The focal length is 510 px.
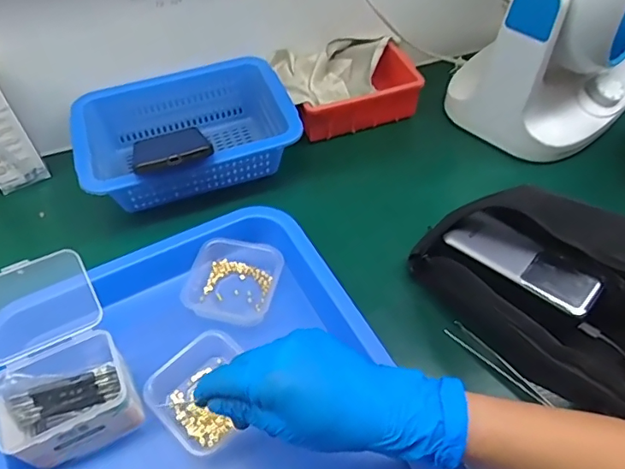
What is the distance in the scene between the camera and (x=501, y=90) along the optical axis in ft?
1.849

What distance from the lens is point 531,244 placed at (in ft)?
1.536

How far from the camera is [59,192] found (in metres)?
0.588

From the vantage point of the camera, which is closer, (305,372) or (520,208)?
(305,372)

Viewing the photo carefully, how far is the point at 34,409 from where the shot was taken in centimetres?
38.8

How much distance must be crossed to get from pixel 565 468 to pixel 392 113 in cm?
41.6

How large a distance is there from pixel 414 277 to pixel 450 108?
0.811 ft

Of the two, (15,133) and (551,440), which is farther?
(15,133)

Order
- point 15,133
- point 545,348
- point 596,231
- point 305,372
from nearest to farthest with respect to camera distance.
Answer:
point 305,372 → point 545,348 → point 596,231 → point 15,133

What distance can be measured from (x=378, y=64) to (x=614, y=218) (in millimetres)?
345

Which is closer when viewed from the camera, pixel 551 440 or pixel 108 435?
pixel 551 440

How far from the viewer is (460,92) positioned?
61.7 cm

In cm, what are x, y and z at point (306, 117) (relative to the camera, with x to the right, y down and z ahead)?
(-0.7, -13.3, 58.7)

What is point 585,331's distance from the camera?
44.1 centimetres

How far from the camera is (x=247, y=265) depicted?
500mm

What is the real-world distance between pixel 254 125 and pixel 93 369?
13.43 inches

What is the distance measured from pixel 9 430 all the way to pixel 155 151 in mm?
323

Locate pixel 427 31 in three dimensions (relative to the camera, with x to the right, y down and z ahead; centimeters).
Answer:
(17.6, -31.2, 80.1)

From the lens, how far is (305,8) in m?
0.614

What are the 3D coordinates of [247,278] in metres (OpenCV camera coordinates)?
(-0.063, 0.042, 0.493)

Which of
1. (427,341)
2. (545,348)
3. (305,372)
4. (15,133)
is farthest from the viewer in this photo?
(15,133)

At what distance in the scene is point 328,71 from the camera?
2.111ft

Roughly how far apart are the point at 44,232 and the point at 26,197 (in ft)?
0.147
